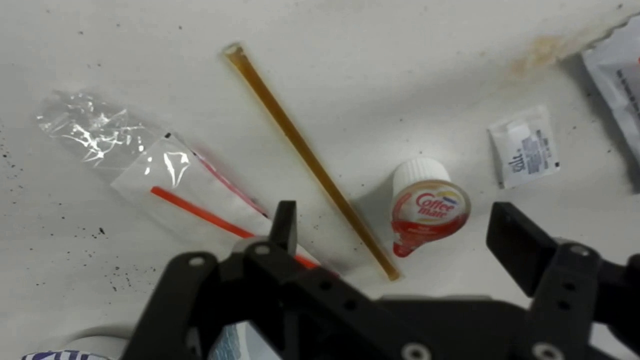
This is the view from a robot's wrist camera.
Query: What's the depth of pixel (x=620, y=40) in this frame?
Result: 13.7 cm
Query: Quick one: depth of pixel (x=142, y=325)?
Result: 8.4 cm
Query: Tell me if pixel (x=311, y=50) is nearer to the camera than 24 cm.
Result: yes
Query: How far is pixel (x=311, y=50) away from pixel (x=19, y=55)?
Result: 13.4 cm
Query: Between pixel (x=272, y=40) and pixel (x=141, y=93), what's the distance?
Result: 6.9 cm
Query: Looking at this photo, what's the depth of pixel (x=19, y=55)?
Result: 16.7 cm
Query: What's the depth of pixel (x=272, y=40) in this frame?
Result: 15.3 cm
